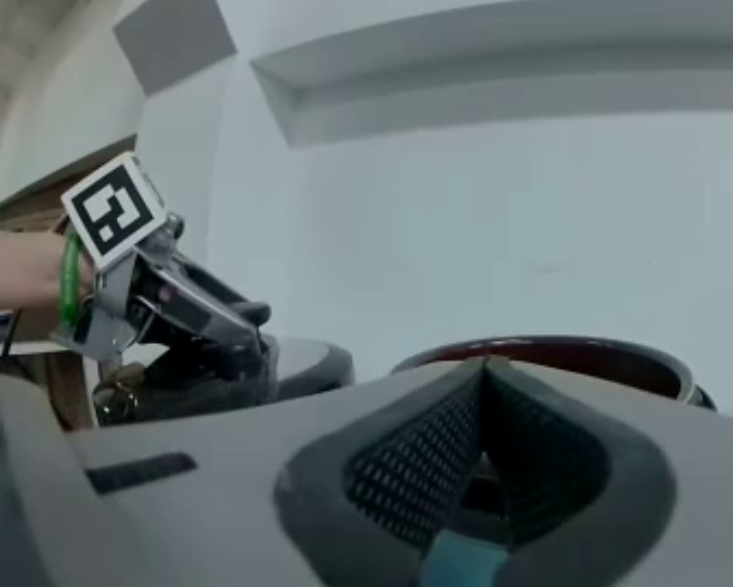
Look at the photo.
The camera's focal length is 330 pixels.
So how far away from us is the spot at pixel (183, 216) in this picture in cm? Tell me briefly. Somewhere near 65.2 cm.
Check which of the spot at pixel (446, 285) and the spot at pixel (634, 407) is farther from the camera. Tell me briefly. Probably the spot at pixel (446, 285).
Is the spot at pixel (623, 205) nearer the camera than the spot at pixel (412, 44), or is it the reverse? Tell me briefly. Going with the spot at pixel (623, 205).
The spot at pixel (303, 111) and the spot at pixel (531, 405): which is further from the camera? Answer in a sentence. The spot at pixel (303, 111) is more distant.
